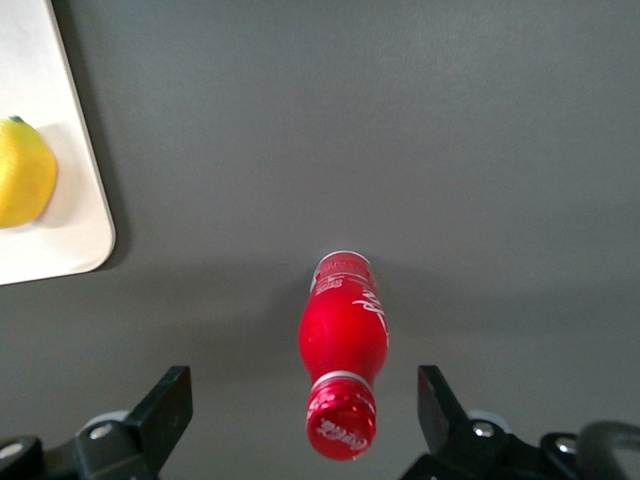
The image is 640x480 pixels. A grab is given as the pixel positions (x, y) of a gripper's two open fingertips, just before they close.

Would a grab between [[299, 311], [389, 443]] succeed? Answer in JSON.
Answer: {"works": true}

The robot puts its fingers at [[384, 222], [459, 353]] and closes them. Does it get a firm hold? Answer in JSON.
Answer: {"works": false, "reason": "misses"}

